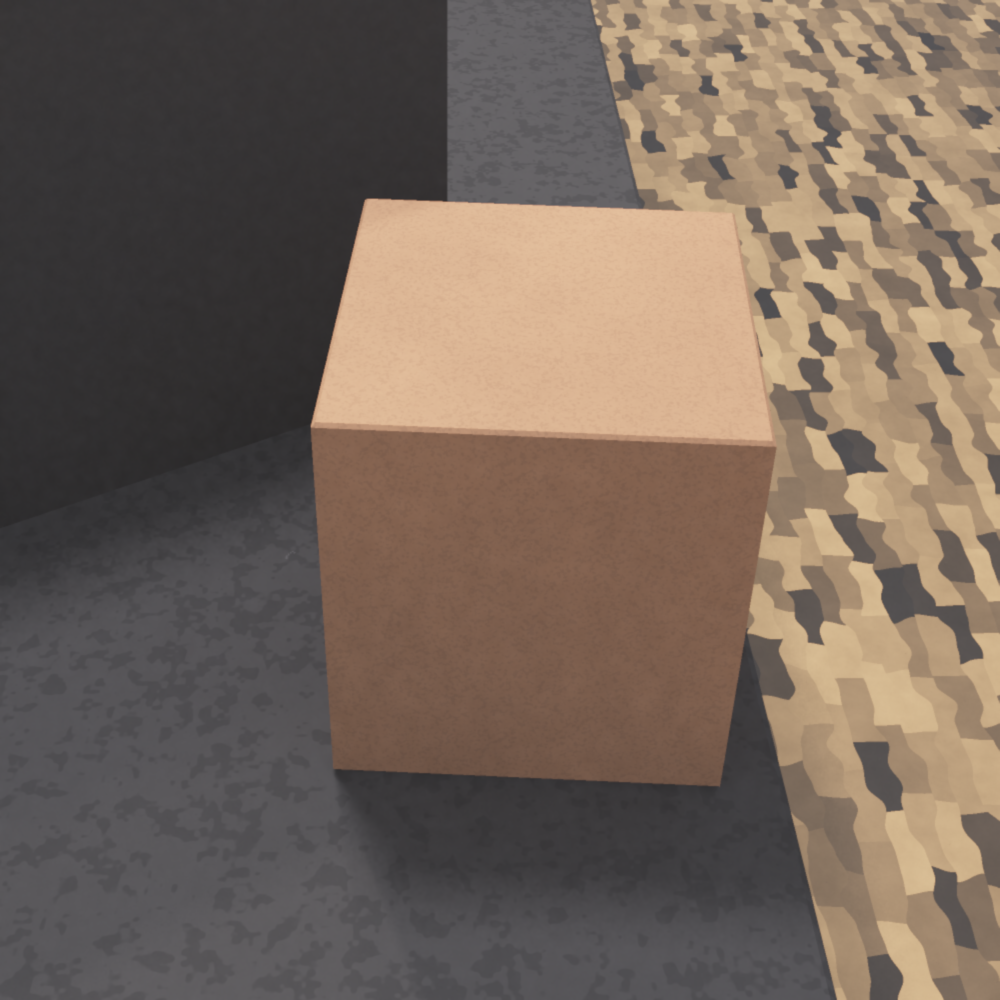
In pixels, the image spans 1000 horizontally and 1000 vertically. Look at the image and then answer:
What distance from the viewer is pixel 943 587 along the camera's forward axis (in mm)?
1836

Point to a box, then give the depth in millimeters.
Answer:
[540, 491], 301 millimeters

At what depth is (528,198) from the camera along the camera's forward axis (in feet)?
1.932

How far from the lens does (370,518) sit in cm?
30.7

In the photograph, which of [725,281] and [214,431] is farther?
[214,431]

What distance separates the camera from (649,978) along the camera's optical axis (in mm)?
312

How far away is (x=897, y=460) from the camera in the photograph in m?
2.041

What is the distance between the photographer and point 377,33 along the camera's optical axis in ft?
1.329

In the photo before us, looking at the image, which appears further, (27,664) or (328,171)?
(328,171)

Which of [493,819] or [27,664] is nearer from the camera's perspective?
[493,819]

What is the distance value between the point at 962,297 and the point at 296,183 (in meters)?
2.141

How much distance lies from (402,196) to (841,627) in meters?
1.424

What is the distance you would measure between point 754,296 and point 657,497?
213.5 centimetres

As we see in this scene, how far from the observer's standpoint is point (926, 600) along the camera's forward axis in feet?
5.959

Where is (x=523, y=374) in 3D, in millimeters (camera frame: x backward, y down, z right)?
(-309, -26, 5)

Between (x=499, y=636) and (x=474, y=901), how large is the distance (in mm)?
58

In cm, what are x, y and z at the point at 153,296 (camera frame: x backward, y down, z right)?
(-41.0, -5.5, -9.4)

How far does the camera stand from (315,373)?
0.456 metres
